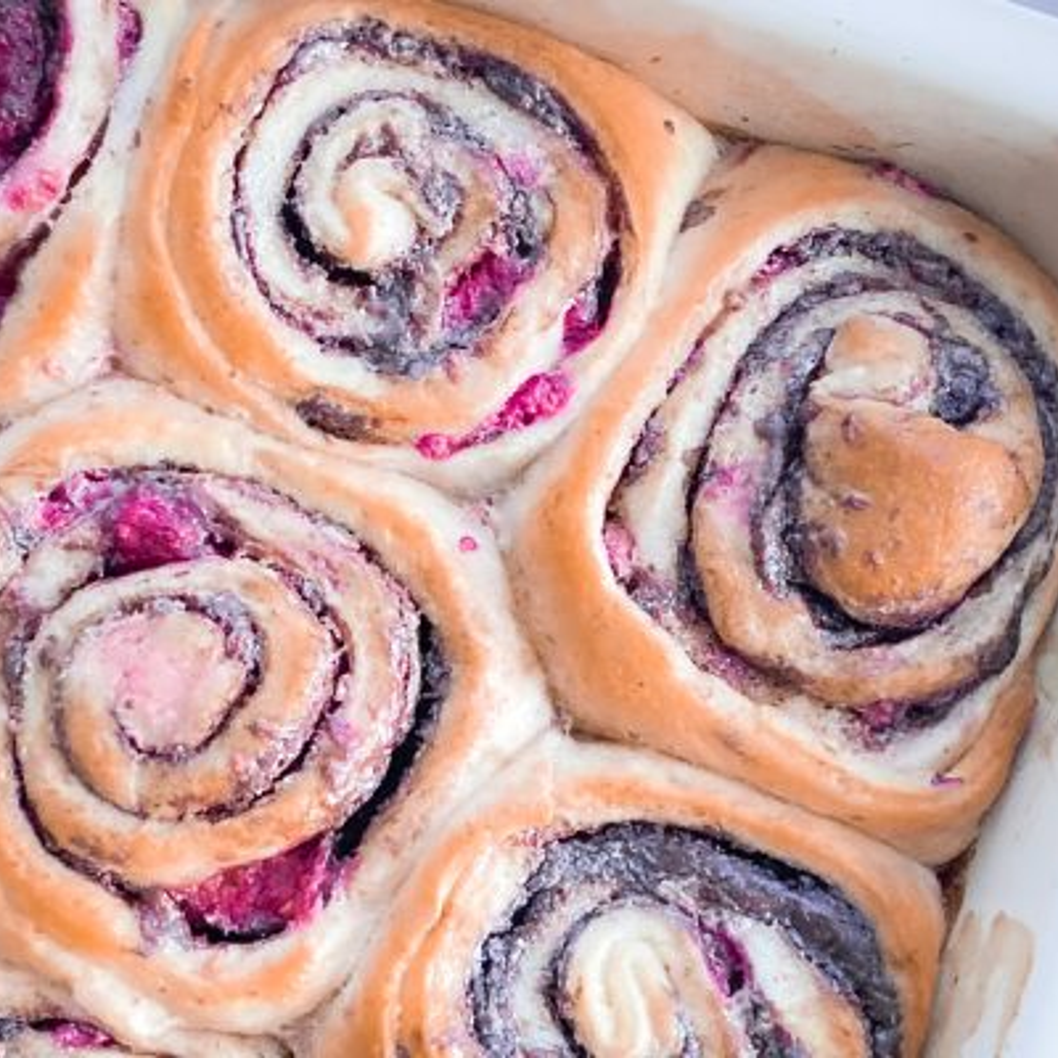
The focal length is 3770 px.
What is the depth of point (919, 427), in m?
0.471
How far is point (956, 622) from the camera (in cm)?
48.2
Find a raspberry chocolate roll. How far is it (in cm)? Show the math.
Location: (823, 503)
Edge pixels: (776, 789), (882, 170)
Apparent size = √((882 - 776)² + (789 - 170)²) = 628 px
Real size ≈ 8.0 cm
Distance from the camera = focal length × real size / apparent size = 3770 × 8.0 / 628 = 48.0 cm
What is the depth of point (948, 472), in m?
0.469
